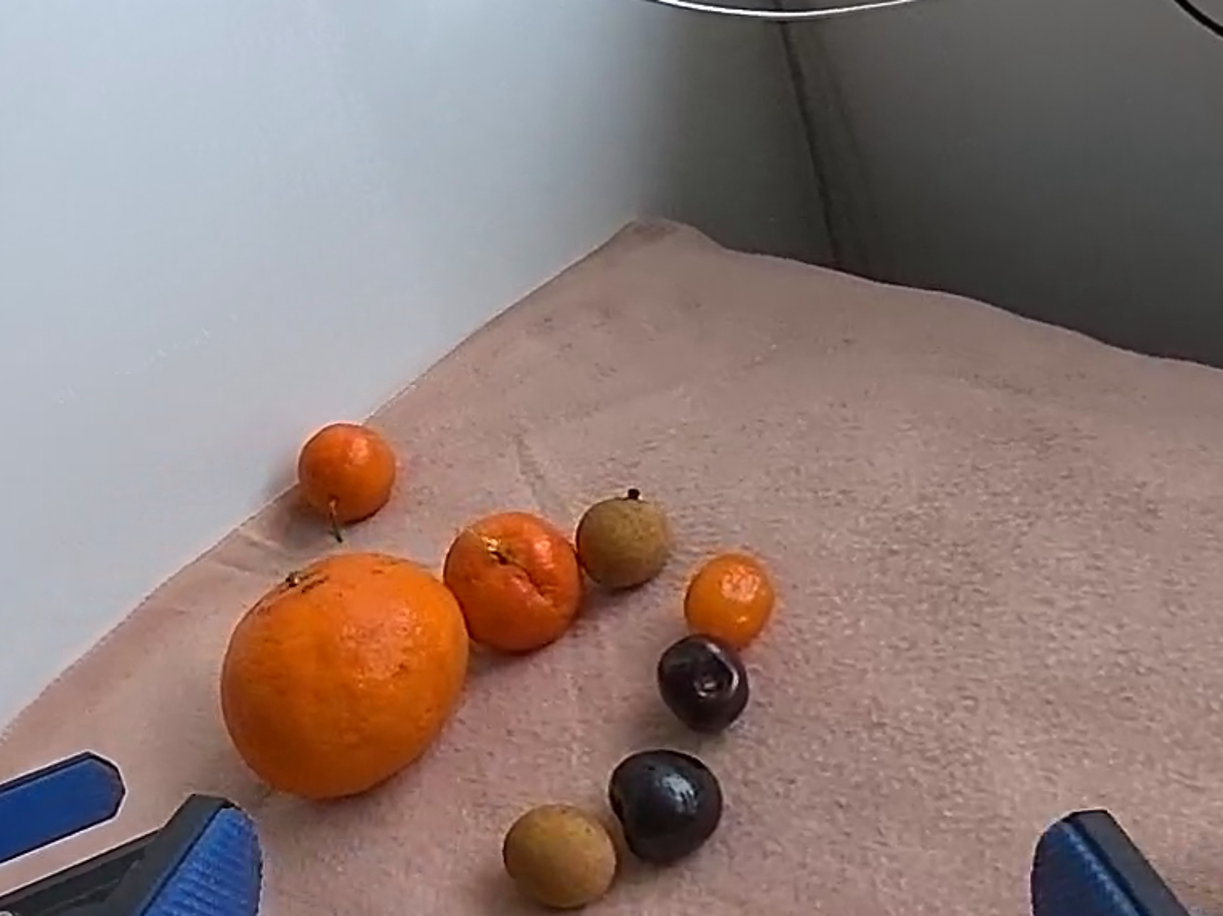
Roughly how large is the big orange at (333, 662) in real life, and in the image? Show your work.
Actual span ≈ 6.2 cm
Endpoints: (264, 593), (424, 753)
Apparent span = √((424 - 264)² + (753 - 593)²) = 226 px
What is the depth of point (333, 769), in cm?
24.7
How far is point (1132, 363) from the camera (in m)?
0.303
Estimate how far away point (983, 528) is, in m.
0.275
